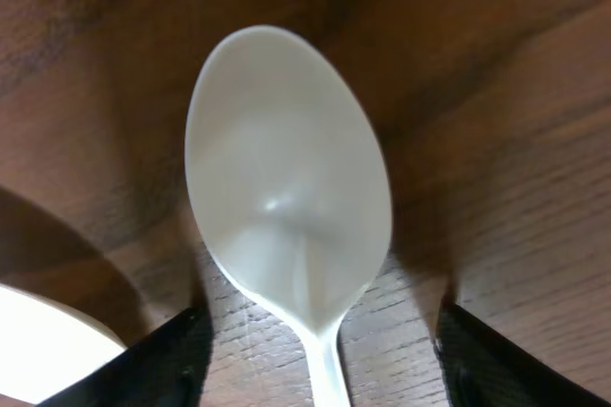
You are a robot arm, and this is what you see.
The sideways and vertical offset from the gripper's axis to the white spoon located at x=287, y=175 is 0.6 centimeters left and 4.4 centimeters up.
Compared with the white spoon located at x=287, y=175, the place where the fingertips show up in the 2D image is lower.
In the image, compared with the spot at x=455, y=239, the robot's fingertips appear lower.
